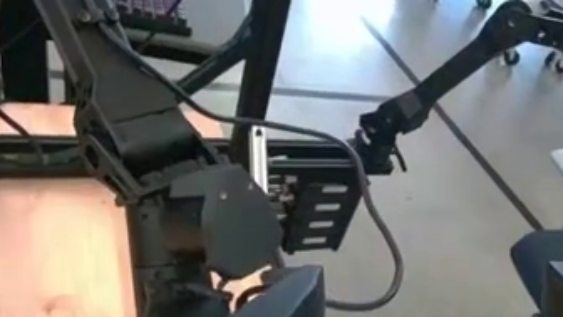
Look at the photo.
What's the distance to the point at 322,94 from the camera position, in m?
The camera sees the point at 322,94 at a depth of 2.94 m.
How far off is the point at 307,187 from whoever took this picture, in m?
The estimated depth of the point at 307,187 from the camera is 0.92 m.
Given the point at 317,148 and the point at 505,69, return the one farther from the camera.
For the point at 317,148 versus the point at 505,69, the deeper object is the point at 505,69.
